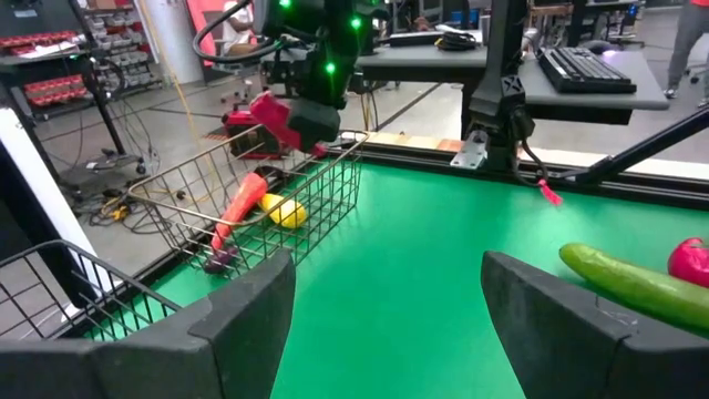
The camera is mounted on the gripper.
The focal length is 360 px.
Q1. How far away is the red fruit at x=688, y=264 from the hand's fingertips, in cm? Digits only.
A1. 40.6

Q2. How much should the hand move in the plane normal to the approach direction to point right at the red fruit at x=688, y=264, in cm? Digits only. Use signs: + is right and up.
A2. (32.0, -12.4)

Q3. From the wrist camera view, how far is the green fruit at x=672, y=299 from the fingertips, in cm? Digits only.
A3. 37.4

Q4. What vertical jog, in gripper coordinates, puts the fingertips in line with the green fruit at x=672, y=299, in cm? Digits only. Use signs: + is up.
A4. -14.5

